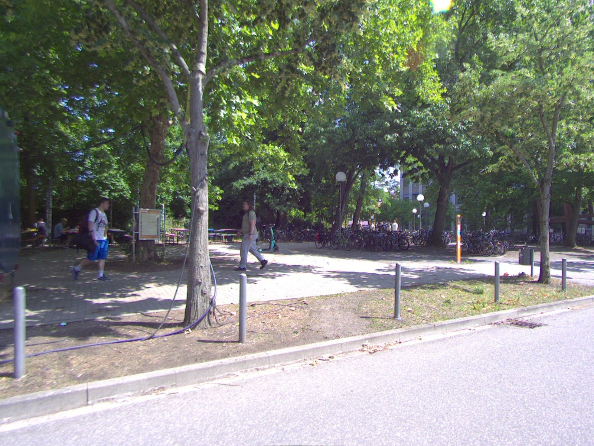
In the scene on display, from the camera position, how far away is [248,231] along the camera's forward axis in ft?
34.2

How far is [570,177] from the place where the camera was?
79.0 feet

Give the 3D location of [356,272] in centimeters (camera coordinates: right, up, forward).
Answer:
(163, -132, 1008)

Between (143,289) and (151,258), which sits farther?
(151,258)

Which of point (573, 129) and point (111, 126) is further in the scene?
point (573, 129)

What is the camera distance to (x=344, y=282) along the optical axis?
334 inches

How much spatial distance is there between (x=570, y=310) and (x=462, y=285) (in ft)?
6.91

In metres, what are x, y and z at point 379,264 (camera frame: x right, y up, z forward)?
(2.75, -1.32, 12.10)

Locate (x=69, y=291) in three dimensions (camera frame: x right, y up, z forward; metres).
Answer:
(-4.35, -1.25, 7.00)

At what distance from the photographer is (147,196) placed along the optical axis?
11.3 meters

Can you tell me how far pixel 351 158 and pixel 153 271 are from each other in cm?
1451

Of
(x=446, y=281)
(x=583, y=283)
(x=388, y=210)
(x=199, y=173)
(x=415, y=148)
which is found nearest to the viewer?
(x=199, y=173)

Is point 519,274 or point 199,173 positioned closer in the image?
point 199,173

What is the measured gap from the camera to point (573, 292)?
26.9ft

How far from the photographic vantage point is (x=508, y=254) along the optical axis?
17.8 metres

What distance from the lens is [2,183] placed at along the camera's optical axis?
19.1 ft

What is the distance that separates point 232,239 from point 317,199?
2184 centimetres

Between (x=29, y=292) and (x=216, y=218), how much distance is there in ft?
79.0

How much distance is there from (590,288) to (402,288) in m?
5.06

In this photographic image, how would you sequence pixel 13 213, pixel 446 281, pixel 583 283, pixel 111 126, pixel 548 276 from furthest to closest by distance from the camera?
pixel 548 276, pixel 583 283, pixel 446 281, pixel 111 126, pixel 13 213

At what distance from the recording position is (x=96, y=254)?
26.8 feet

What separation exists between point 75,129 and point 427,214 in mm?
61595

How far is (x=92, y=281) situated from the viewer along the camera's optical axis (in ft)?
26.2
